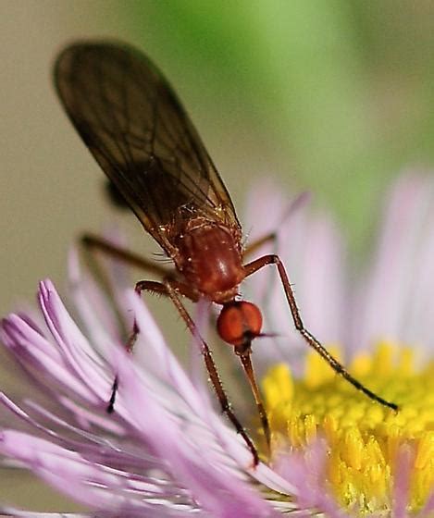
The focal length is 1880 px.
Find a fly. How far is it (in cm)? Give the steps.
Position in the image: (173, 201)
Edge pixels: (84, 45), (269, 441)
Size in the image = √((269 - 84)² + (441 - 45)²) = 437 px
True size ≈ 1.0 cm
Distance from the camera = focal length × true size / size in the image = 1880 × 1.0 / 437 = 4.3 cm
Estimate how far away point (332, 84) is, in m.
0.054
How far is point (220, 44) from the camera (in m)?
0.052
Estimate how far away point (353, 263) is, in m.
0.054
